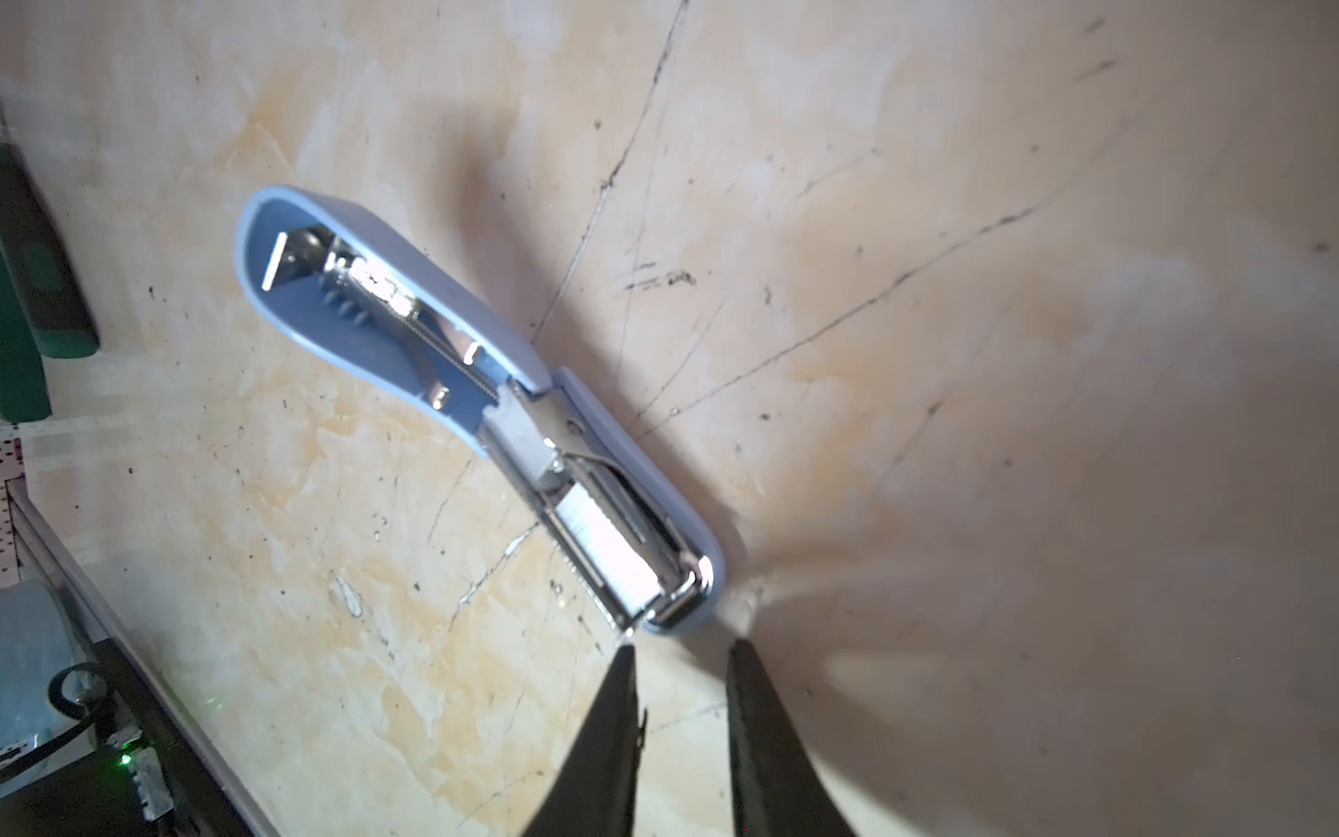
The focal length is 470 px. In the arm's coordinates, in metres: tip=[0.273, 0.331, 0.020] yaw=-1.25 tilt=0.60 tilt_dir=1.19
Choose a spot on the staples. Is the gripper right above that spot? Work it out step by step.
Staples: pixel (613, 539)
Where the gripper would land: (696, 646)
Error right in the image: about -0.010 m
Error up in the image: about 0.027 m
Image right, in the arm's axes = (cos(yaw), sin(yaw)) = (cos(-1.25), sin(-1.25)) = (0.315, -0.949)
Image up, in the arm's axes = (-sin(yaw), cos(yaw)) = (0.949, 0.315)
Move = error right * image right + error up * image up = -0.010 * (0.315, -0.949) + 0.027 * (0.949, 0.315) = (0.022, 0.018) m
New position = tip + move = (0.273, 0.331) + (0.022, 0.018) = (0.295, 0.349) m
Distance to move = sqrt(0.022^2 + 0.018^2) = 0.028 m
Lined up (within 0.02 m)? 0.028 >= 0.02, so no
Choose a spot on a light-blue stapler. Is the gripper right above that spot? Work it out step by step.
Light-blue stapler: pixel (478, 406)
Where the gripper would land: (696, 646)
Error right in the image: about -0.042 m
Error up in the image: about 0.050 m
Image right, in the arm's axes = (cos(yaw), sin(yaw)) = (cos(-1.25), sin(-1.25)) = (0.315, -0.949)
Image up, in the arm's axes = (-sin(yaw), cos(yaw)) = (0.949, 0.315)
Move = error right * image right + error up * image up = -0.042 * (0.315, -0.949) + 0.050 * (0.949, 0.315) = (0.034, 0.056) m
New position = tip + move = (0.273, 0.331) + (0.034, 0.056) = (0.307, 0.387) m
Distance to move = sqrt(0.034^2 + 0.056^2) = 0.066 m
Lined up (within 0.02 m)? 0.066 >= 0.02, so no
